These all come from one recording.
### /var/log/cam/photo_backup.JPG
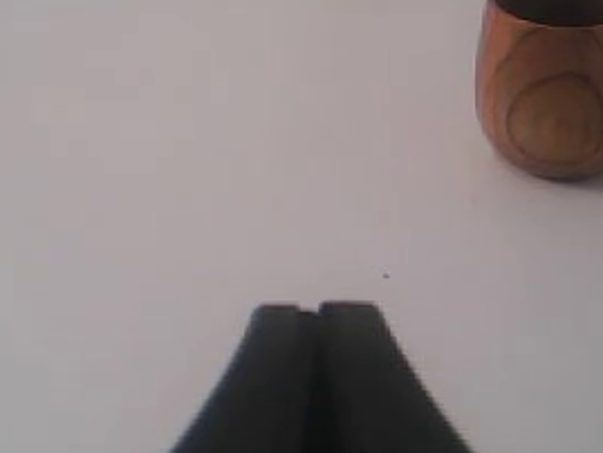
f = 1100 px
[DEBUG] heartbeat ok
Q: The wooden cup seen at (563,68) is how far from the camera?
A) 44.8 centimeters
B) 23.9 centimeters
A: A
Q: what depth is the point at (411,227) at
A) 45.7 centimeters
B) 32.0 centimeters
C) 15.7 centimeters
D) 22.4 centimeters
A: A
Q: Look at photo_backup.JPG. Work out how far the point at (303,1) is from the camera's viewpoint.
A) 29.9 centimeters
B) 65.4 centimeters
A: B
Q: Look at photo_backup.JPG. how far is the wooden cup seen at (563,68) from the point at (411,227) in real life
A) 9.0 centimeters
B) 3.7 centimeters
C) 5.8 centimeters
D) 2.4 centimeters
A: A
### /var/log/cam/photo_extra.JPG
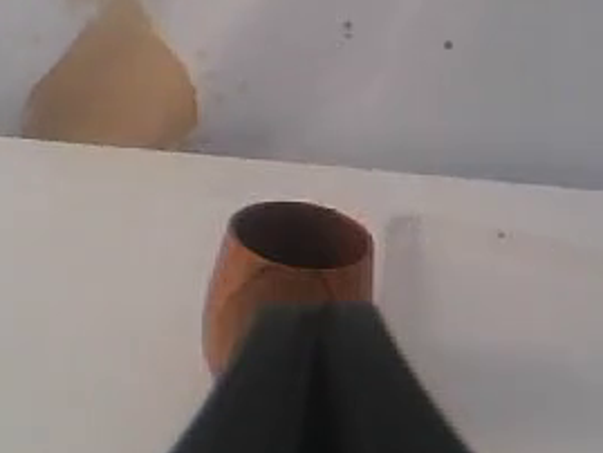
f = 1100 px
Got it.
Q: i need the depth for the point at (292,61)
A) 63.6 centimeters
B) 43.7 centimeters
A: A
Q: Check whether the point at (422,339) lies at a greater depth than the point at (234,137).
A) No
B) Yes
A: A
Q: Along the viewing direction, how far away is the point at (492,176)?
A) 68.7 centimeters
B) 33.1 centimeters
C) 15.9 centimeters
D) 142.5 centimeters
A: A
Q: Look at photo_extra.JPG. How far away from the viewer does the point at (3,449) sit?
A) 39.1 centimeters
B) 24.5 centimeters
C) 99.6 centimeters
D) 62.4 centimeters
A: A
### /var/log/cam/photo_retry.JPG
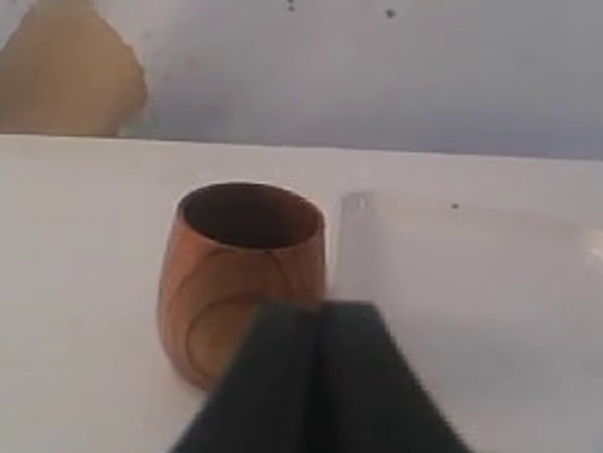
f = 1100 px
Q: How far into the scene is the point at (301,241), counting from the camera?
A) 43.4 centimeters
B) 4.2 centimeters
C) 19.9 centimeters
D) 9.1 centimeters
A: A
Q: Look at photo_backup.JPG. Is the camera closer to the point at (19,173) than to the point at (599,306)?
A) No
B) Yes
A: A
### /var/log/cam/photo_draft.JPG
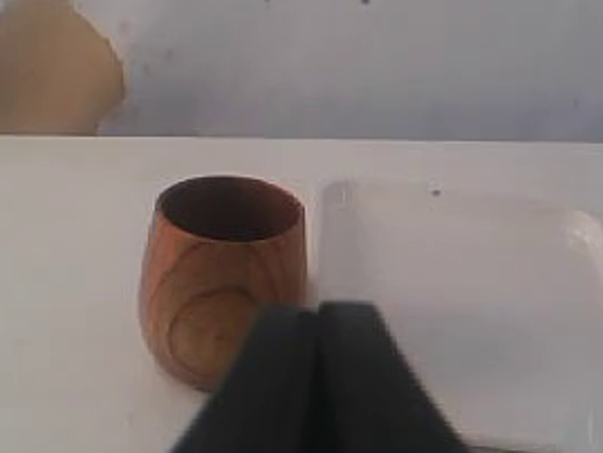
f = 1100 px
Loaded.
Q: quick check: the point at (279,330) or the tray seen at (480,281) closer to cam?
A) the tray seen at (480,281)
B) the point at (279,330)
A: B
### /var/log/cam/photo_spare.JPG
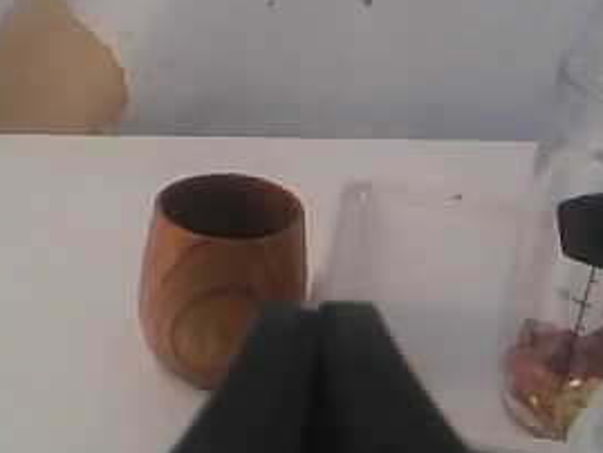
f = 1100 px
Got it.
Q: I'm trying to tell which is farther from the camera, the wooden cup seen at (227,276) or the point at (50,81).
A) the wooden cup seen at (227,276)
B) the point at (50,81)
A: B
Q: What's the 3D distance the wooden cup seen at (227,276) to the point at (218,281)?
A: 0.4 centimeters.
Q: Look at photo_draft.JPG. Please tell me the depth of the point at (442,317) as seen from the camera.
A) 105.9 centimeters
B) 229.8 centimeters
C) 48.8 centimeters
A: C
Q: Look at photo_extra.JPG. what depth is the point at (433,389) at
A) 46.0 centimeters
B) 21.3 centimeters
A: A
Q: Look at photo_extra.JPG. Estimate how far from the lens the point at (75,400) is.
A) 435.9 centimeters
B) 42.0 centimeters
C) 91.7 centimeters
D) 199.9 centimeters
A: B
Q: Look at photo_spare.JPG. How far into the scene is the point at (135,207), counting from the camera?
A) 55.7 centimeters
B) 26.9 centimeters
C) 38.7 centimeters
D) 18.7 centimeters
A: A
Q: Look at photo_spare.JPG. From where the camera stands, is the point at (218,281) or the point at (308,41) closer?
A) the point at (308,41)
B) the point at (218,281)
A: B
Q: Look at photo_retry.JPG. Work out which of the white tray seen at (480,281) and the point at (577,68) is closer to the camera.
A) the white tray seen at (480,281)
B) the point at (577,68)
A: A
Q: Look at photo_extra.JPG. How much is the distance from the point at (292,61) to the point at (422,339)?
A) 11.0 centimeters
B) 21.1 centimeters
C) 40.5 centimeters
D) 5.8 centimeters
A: B
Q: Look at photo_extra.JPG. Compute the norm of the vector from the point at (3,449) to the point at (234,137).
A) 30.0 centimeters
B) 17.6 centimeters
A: A
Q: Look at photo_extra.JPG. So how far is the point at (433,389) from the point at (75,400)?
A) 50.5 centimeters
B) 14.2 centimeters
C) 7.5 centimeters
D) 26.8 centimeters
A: B
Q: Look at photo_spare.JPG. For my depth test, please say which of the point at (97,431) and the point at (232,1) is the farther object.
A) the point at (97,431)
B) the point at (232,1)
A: B
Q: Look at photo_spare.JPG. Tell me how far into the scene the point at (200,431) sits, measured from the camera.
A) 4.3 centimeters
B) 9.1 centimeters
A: B
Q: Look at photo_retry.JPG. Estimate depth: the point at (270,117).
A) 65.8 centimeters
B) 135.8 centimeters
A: A
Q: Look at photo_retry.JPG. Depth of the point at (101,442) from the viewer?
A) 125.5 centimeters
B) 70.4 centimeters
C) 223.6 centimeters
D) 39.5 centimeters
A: D
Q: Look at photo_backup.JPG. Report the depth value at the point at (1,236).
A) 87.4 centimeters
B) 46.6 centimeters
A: B
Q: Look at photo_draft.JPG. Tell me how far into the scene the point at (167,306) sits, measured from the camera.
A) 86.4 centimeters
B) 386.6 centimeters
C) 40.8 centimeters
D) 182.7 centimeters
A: C
